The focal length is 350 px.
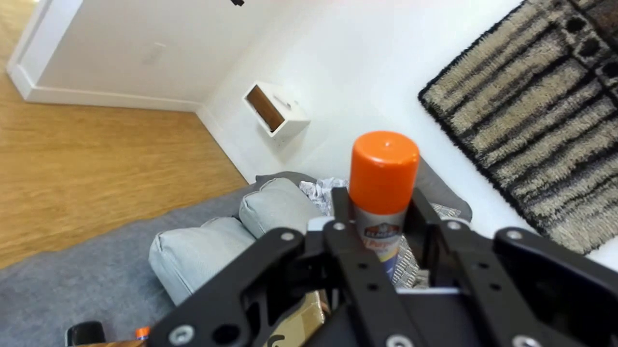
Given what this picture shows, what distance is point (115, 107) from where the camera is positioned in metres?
2.105

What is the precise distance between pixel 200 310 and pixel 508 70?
2.099 meters

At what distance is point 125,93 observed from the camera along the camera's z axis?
209.0 cm

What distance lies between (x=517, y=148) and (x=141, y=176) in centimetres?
199.1

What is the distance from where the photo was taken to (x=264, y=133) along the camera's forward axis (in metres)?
2.545

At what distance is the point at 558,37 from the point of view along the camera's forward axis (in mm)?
1699

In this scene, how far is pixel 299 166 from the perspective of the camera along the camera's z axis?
2467 mm

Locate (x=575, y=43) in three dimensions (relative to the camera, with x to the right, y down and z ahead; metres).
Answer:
(1.247, -0.626, 1.673)

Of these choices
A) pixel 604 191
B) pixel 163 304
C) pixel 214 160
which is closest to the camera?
pixel 163 304

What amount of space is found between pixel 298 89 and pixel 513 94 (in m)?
1.271

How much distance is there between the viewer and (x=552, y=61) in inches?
67.97

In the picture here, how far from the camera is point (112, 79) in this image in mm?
1946

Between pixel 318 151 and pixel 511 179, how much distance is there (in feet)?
3.747

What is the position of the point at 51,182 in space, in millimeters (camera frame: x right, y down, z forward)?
(-1082, 32, 1480)

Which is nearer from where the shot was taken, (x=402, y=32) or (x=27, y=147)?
(x=27, y=147)

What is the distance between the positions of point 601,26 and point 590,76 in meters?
0.220

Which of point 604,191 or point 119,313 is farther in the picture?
point 604,191

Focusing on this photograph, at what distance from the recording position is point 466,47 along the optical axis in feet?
6.264

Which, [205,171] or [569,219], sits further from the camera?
[205,171]

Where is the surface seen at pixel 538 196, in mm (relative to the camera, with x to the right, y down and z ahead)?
(1183, 110, 1842)

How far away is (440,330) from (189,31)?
87.74 inches

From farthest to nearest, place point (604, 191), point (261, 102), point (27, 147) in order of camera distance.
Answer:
point (261, 102) > point (604, 191) > point (27, 147)

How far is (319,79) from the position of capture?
7.580 ft
